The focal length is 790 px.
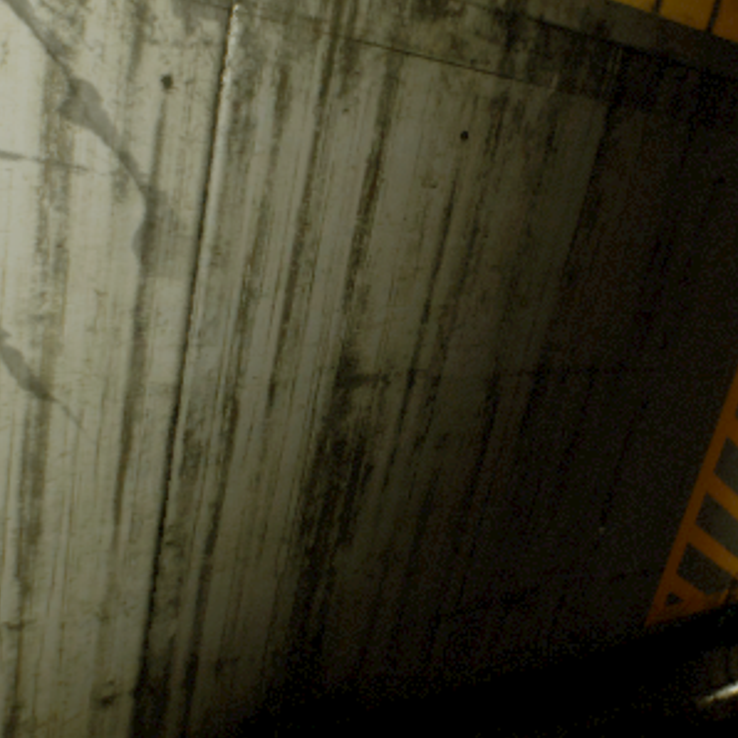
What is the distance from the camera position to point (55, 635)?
13.2ft

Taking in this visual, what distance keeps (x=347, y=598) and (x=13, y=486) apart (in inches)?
77.3

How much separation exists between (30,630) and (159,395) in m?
1.26

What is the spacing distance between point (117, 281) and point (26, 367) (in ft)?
1.61

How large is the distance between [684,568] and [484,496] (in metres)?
2.49

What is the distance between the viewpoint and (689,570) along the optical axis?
6.35m

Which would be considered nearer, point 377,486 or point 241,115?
point 241,115

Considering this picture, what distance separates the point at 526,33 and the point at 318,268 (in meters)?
1.50

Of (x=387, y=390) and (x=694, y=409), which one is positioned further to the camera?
(x=694, y=409)

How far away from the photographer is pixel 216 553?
4221 mm

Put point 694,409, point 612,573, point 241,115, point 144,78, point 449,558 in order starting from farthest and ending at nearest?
point 612,573, point 694,409, point 449,558, point 241,115, point 144,78

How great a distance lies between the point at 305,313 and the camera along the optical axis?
3816 mm

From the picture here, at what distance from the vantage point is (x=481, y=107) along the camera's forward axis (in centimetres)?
370

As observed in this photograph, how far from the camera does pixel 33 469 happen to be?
3620 millimetres

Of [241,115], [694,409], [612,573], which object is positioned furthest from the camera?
[612,573]

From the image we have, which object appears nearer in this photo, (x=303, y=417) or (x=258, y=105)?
(x=258, y=105)

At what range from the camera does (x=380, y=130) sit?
3550 mm

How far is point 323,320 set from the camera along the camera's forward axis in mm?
3871

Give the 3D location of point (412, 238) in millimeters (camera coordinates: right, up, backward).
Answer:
(231, 644, -3872)

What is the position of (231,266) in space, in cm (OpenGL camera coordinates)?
(-57, 46, -356)

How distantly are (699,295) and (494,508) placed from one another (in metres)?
1.93

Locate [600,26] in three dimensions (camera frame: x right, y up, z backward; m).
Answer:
(1.17, 1.73, -3.76)

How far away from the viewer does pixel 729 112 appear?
437 centimetres
